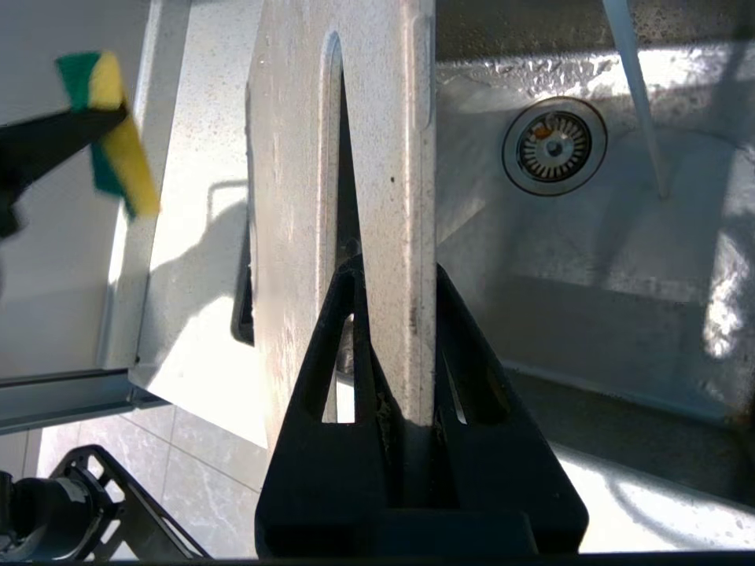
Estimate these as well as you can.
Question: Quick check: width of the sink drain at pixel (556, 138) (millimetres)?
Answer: About 111 millimetres.

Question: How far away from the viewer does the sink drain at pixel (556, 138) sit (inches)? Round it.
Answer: Looks like 23 inches.

